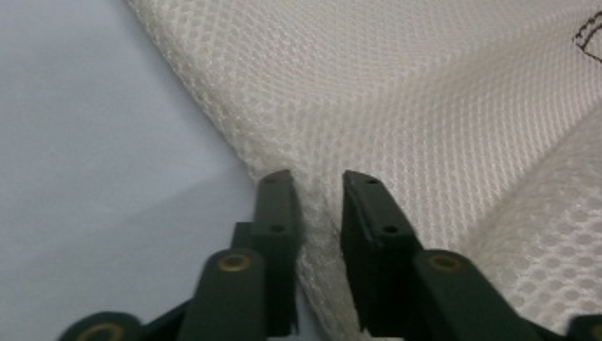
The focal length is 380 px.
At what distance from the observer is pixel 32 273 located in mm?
105

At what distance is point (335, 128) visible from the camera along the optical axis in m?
0.141

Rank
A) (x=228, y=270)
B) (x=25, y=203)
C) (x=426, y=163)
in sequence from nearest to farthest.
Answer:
(x=228, y=270), (x=25, y=203), (x=426, y=163)

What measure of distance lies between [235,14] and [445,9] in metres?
0.112

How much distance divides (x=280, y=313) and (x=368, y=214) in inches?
1.09

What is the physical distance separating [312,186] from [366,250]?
0.034m

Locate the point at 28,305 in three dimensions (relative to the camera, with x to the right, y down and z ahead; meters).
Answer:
(-0.077, 0.038, 0.102)

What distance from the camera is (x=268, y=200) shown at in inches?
3.45

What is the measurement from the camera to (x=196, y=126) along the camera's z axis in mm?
125

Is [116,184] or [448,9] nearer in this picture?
[116,184]

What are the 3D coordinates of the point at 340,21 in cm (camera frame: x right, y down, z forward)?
(1.8, -6.8, 17.7)

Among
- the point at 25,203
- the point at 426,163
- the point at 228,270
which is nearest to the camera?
the point at 228,270

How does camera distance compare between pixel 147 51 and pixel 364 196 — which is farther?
pixel 147 51

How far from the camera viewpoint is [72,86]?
0.422 ft

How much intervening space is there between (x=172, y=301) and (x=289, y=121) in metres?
0.070

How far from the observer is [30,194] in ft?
0.368

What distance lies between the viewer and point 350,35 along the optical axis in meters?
0.175

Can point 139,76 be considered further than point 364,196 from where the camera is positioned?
Yes

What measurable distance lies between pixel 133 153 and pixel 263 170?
0.156ft

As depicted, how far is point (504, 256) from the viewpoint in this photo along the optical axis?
132mm

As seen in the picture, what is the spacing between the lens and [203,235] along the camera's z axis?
12.4 centimetres

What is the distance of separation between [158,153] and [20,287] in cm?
5.7

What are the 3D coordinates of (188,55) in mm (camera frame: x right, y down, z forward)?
(-39, -40, 132)
